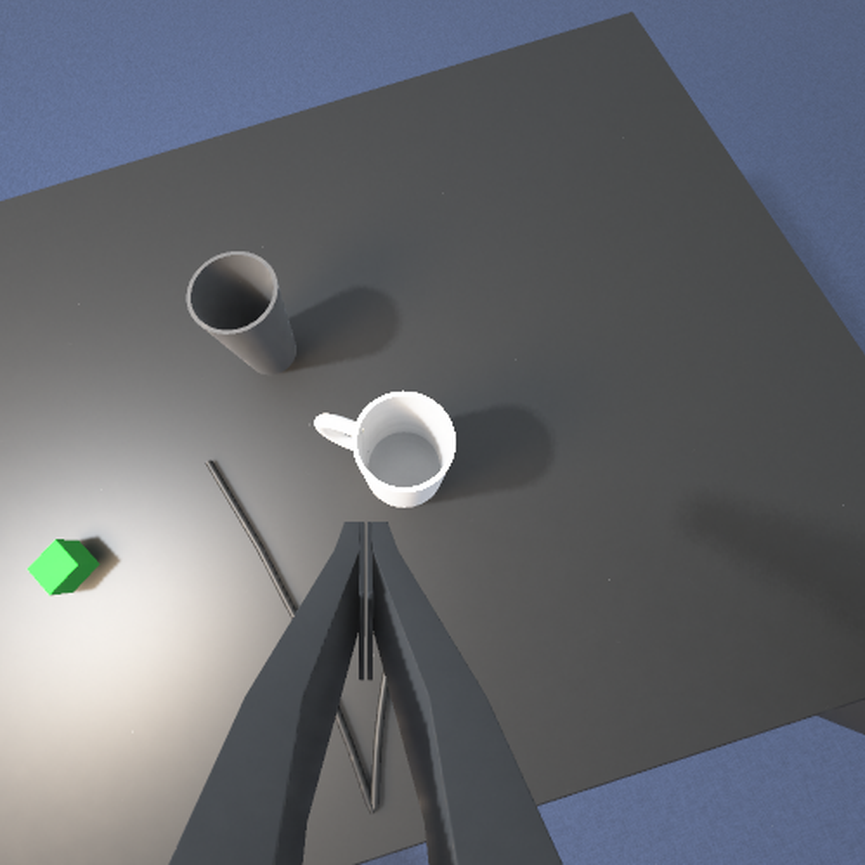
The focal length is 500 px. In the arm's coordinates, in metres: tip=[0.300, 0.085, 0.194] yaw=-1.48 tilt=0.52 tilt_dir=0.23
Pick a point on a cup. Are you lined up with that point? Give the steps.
Cup: at (238, 304)
Where the gripper would land: (390, 554)
Offset right in the image ≈ -0.122 m
Offset up in the image ≈ 0.197 m
Image right, in the arm's axes = (cos(yaw), sin(yaw)) = (cos(-1.48), sin(-1.48)) = (0.091, -0.996)
Image up, in the arm's axes = (-sin(yaw), cos(yaw)) = (0.996, 0.091)
Move = offset right × image right + offset up × image up = -0.122 × (0.091, -0.996) + 0.197 × (0.996, 0.091) = (0.185, 0.139) m
New position = tip + move = (0.300, 0.085) + (0.185, 0.139) = (0.485, 0.224) m
Length of the move = √(0.185² + 0.139²) = 0.231 m
Lined up (within 0.02 m)? 0.231 ≥ 0.02, so no
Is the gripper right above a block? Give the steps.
Block: at (63, 567)
Where the gripper would land: (390, 554)
Offset right in the image ≈ -0.250 m
Offset up in the image ≈ -0.011 m
Image right, in the arm's axes = (cos(yaw), sin(yaw)) = (cos(-1.48), sin(-1.48)) = (0.091, -0.996)
Image up, in the arm's axes = (-sin(yaw), cos(yaw)) = (0.996, 0.091)
Move = offset right × image right + offset up × image up = -0.250 × (0.091, -0.996) + (-0.011) × (0.996, 0.091) = (-0.034, 0.248) m
New position = tip + move = (0.300, 0.085) + (-0.034, 0.248) = (0.266, 0.333) m
Length of the move = √((-0.034)² + 0.248²) = 0.250 m
Lined up (within 0.02 m)? 0.250 ≥ 0.02, so no
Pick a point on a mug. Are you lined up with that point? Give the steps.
Mug: at (397, 446)
Where the gripper would land: (390, 554)
Offset right in the image ≈ 0.007 m
Offset up in the image ≈ 0.087 m
Image right, in the arm's axes = (cos(yaw), sin(yaw)) = (cos(-1.48), sin(-1.48)) = (0.091, -0.996)
Image up, in the arm's axes = (-sin(yaw), cos(yaw)) = (0.996, 0.091)
Move = offset right × image right + offset up × image up = 0.007 × (0.091, -0.996) + 0.087 × (0.996, 0.091) = (0.087, 0.001) m
New position = tip + move = (0.300, 0.085) + (0.087, 0.001) = (0.387, 0.086) m
Length of the move = √(0.087² + 0.001²) = 0.087 m
Lined up (within 0.02 m)? 0.087 ≥ 0.02, so no
